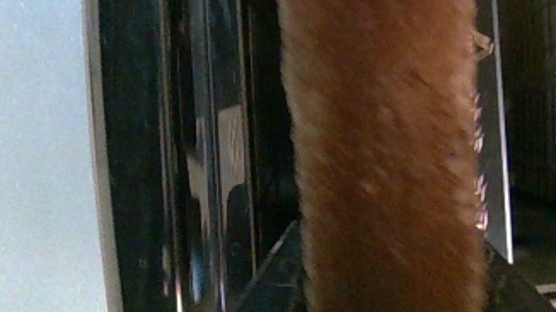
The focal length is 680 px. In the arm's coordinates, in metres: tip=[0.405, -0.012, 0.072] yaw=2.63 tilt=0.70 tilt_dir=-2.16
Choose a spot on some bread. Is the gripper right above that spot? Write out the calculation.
Bread: pixel (370, 57)
Going straight down, the gripper lands at: (380, 248)
Offset right in the picture ~ -0.006 m
Offset up in the picture ~ 0.021 m
Picture right, in the arm's axes = (cos(yaw), sin(yaw)) = (cos(2.63), sin(2.63)) = (-0.872, 0.490)
Picture up, in the arm's axes = (-sin(yaw), cos(yaw)) = (-0.490, -0.872)
Move = offset right * picture right + offset up * picture up = -0.006 * (-0.872, 0.490) + 0.021 * (-0.490, -0.872) = (-0.005, -0.021) m
Target = tip + move = (0.405, -0.012) + (-0.005, -0.021) = (0.400, -0.033) m
Distance to move = sqrt((-0.005)**2 + (-0.021)**2) = 0.022 m
Lined up (within 0.02 m)? 0.022 >= 0.02, so no
